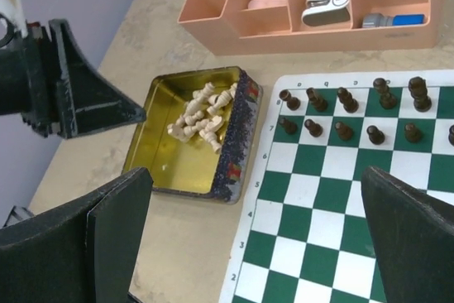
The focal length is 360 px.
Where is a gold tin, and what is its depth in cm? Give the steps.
Location: (192, 172)
Edges: (179, 194), (207, 69)
Apparent span = sqrt((207 - 179)**2 + (194 - 69)**2) = 128 px
Real span ~ 17.6 cm
Depth = focal length * real span / apparent span = 360 * 17.6 / 128 = 49.5 cm
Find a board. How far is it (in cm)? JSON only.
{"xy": [302, 284], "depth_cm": 37.0}
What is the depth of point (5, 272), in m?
0.064
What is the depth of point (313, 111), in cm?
43.8
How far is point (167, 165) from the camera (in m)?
0.532
